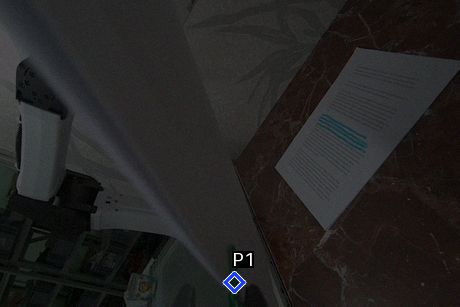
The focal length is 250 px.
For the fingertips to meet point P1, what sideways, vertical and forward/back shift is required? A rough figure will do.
1 centimetre right, 1 centimetre up and 0 centimetres back in the gripper frame.
